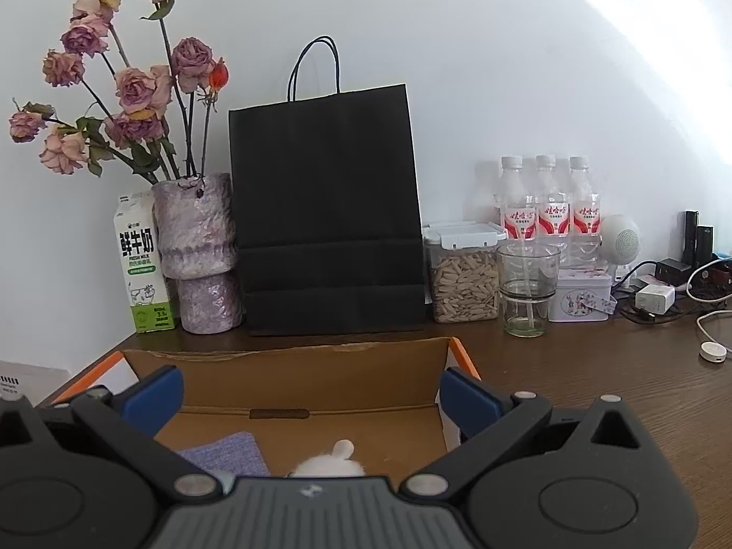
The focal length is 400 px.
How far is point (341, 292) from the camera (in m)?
0.533
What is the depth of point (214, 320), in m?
0.594
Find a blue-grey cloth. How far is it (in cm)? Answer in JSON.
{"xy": [237, 454], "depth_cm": 29.4}
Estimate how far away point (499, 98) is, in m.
0.523
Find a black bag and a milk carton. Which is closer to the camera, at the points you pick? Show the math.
Black bag: pixel (325, 197), depth: about 51.3 cm
Milk carton: pixel (133, 219), depth: about 58.7 cm
Depths: 51.3 < 58.7
Answer: black bag
